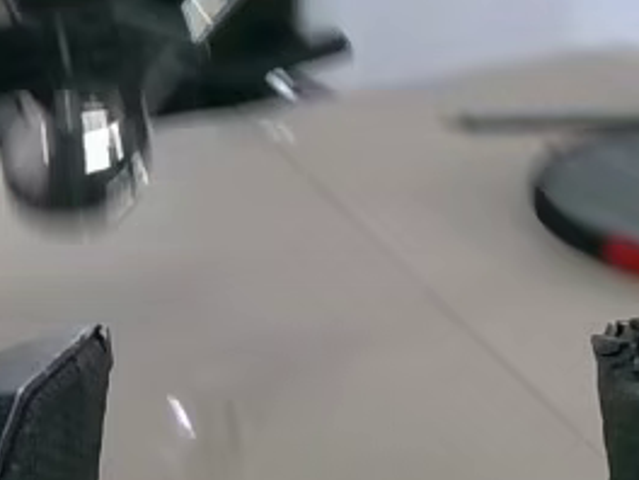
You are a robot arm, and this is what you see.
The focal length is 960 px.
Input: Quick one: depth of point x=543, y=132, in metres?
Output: Approximately 0.748 metres.
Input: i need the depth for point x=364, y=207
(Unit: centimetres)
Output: Around 63.4 centimetres.
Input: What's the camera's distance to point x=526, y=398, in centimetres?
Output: Estimated at 44.7 centimetres.
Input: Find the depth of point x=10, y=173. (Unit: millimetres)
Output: The camera is 320 millimetres from point x=10, y=173.
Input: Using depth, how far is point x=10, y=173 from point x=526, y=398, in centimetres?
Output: Just about 25.6 centimetres.
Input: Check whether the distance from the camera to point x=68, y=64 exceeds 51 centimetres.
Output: No
